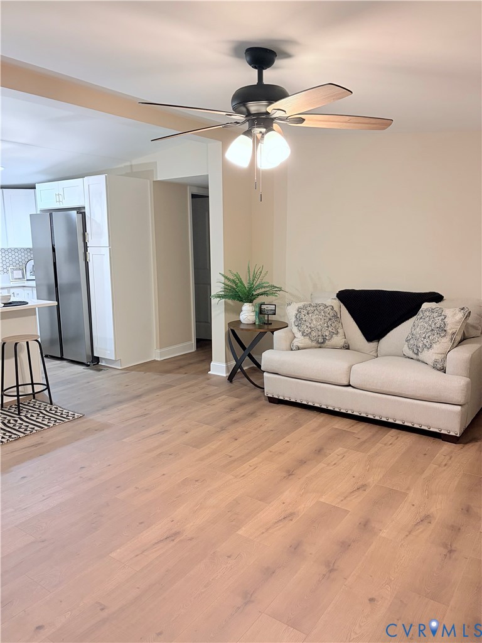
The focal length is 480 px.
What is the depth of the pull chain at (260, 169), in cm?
240.3
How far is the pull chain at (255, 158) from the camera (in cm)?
239.9
